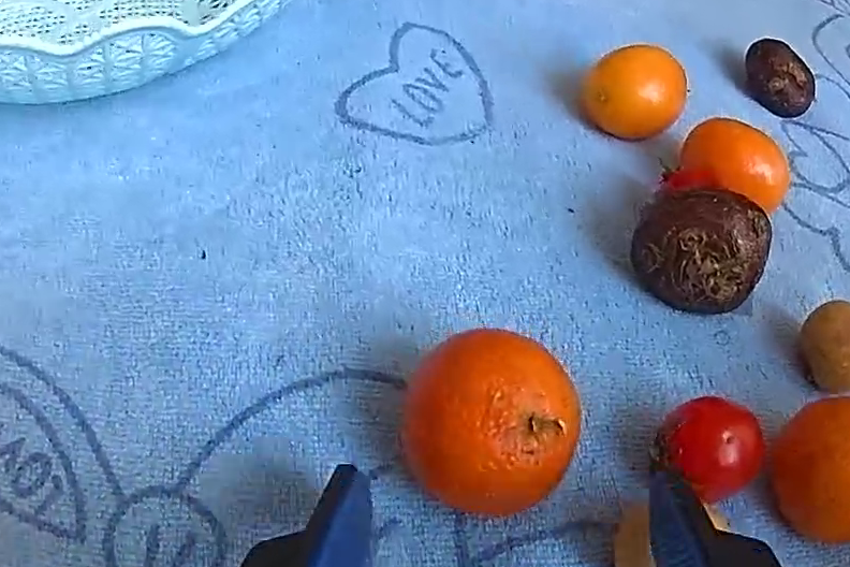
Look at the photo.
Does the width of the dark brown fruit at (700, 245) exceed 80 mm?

No.

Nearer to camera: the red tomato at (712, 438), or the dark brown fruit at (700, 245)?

The red tomato.

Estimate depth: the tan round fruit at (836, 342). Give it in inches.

Around 7 in.

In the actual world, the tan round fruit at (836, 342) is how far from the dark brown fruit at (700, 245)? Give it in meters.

Around 0.05 m.

